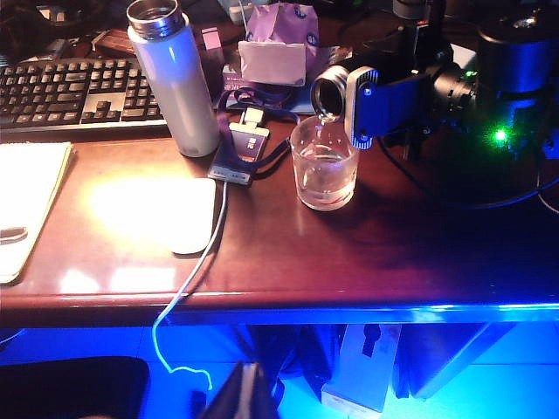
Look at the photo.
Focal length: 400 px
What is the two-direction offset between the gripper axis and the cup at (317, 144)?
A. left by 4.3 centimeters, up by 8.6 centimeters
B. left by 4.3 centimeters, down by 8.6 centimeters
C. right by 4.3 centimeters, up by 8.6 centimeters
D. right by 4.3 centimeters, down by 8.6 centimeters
D
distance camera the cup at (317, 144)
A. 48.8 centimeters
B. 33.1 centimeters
A
